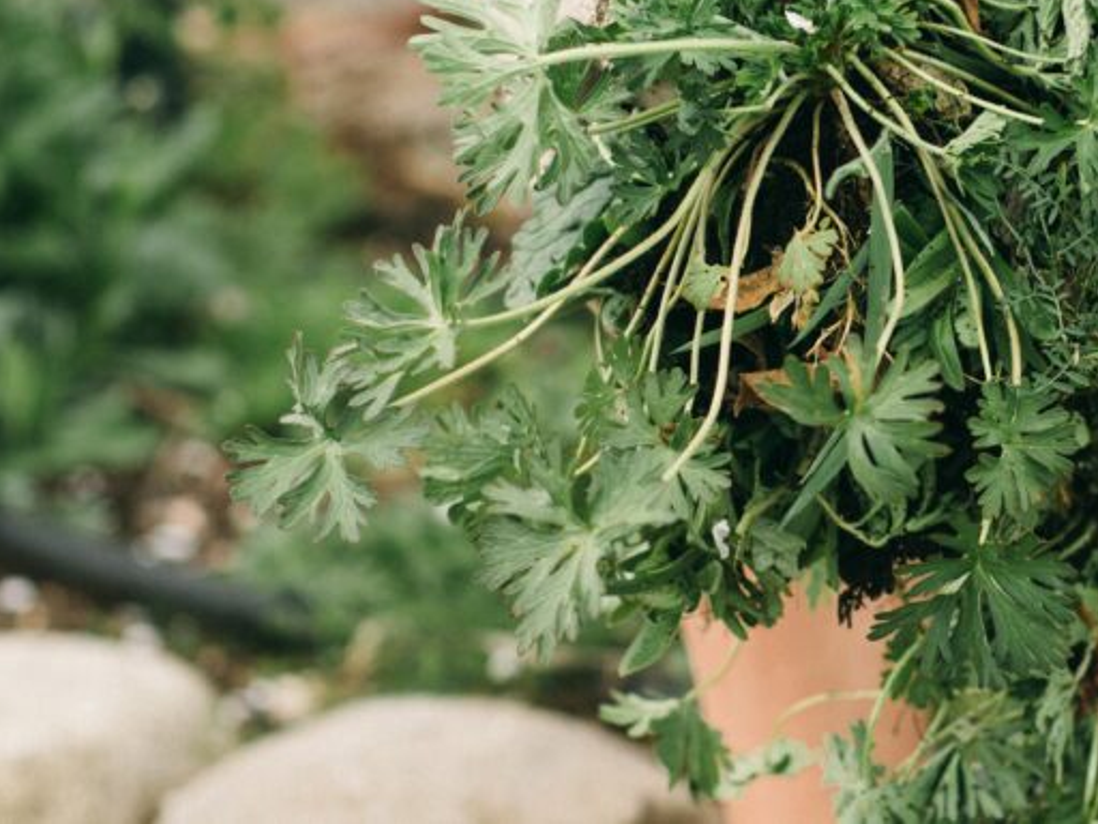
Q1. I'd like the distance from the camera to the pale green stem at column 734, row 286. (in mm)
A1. 929 millimeters

